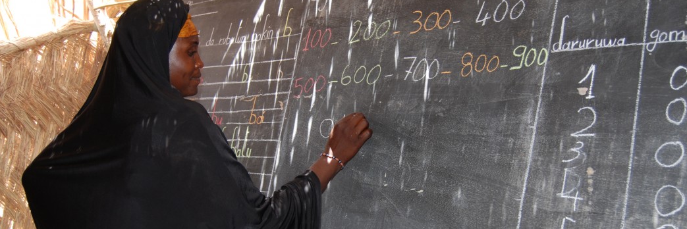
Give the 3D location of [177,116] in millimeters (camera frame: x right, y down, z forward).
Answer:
(-520, 5, 2100)

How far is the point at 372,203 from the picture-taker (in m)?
2.51

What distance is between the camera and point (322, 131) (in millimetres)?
2773

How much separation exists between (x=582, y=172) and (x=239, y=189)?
3.48 ft

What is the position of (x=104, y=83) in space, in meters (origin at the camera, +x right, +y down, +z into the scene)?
(-0.79, -0.10, 2.23)

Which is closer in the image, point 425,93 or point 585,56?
point 585,56

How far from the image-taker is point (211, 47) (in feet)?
11.8

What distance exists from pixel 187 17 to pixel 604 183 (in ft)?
4.85

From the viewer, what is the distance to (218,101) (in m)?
3.43

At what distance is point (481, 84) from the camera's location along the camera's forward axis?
2.29 m

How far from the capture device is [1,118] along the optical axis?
13.4ft

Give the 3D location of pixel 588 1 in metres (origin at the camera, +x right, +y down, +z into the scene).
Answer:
(0.77, -0.36, 2.08)

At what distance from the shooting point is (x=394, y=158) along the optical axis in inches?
97.6

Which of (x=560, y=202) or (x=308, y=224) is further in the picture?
(x=308, y=224)

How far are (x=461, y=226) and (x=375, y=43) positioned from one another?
0.84 metres

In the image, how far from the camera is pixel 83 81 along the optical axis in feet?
14.0

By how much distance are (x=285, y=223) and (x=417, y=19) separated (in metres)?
0.93

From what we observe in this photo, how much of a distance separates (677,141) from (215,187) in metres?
1.36

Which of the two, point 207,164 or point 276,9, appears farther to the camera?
point 276,9

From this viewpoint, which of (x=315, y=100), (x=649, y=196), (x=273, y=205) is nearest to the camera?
(x=649, y=196)

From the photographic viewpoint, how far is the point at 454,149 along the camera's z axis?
2.32 m

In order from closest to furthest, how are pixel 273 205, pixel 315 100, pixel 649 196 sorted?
1. pixel 649 196
2. pixel 273 205
3. pixel 315 100

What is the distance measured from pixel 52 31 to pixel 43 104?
47 cm
